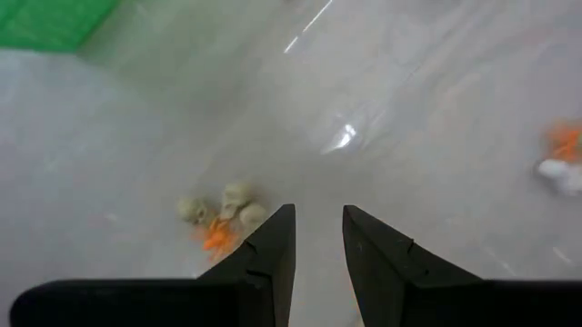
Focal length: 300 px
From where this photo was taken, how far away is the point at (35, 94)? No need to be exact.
Around 6 in
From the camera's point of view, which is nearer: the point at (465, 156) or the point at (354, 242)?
The point at (354, 242)
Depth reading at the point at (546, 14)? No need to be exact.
Around 7 in
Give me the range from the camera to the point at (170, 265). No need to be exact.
Around 7 in
